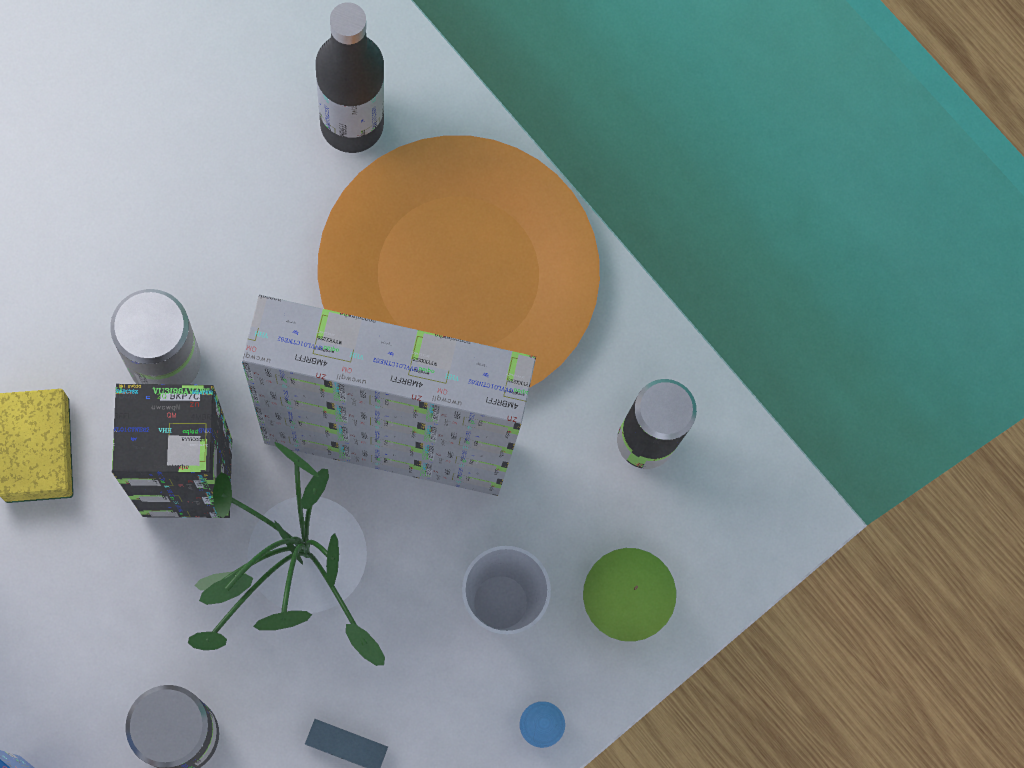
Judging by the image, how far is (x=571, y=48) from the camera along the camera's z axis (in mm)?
1882

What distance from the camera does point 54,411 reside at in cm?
168.9

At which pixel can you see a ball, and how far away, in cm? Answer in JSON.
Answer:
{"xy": [542, 724], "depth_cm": 164.6}

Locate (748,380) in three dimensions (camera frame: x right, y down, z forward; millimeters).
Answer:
(259, -4, 2098)

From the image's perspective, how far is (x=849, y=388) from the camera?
1.86 m

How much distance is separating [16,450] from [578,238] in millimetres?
541

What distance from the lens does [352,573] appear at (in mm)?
1616

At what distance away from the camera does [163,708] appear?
1548 millimetres

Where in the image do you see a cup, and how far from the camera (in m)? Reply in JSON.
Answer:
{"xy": [506, 590], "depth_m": 1.708}

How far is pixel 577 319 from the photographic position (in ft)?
5.77

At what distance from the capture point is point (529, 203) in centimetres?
179.1

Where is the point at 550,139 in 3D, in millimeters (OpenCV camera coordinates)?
(43, -270, 2118)

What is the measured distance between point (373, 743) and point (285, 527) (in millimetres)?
206

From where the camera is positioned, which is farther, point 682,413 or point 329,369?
point 682,413

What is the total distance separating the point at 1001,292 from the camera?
1.47 m

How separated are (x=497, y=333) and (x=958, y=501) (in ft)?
2.96

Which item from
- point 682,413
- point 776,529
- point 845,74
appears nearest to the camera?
point 845,74

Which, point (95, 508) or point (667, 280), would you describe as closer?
point (95, 508)

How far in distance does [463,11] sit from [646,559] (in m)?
0.71
